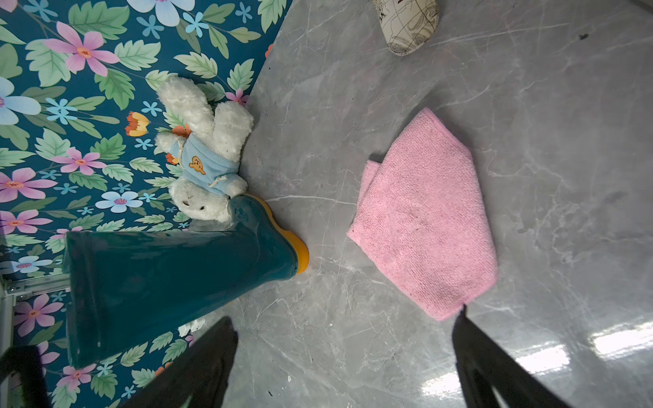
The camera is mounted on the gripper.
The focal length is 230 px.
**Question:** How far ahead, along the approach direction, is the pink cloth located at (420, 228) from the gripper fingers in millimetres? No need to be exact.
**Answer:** around 149 mm

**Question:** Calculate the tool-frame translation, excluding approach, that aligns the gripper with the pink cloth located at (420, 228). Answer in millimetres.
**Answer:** right: 91 mm, down: 51 mm

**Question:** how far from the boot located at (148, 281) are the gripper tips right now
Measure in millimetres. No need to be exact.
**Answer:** around 231 mm

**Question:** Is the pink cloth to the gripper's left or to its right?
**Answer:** right

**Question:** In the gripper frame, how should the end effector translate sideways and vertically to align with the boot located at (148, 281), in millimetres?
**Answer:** left: 189 mm, down: 83 mm

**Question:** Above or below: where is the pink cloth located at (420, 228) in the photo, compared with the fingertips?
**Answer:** above

